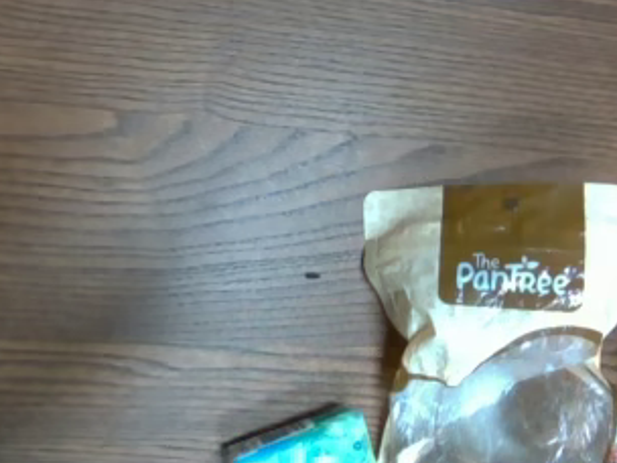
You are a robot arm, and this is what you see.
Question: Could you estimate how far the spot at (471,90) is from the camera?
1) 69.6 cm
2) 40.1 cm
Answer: 2

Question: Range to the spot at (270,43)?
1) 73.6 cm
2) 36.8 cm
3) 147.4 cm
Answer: 2

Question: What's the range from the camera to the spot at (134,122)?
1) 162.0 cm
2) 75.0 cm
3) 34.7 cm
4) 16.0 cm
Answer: 3

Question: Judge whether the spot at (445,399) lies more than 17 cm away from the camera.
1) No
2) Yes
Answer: 2

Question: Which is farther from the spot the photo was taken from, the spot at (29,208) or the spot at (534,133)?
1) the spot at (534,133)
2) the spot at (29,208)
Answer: 1

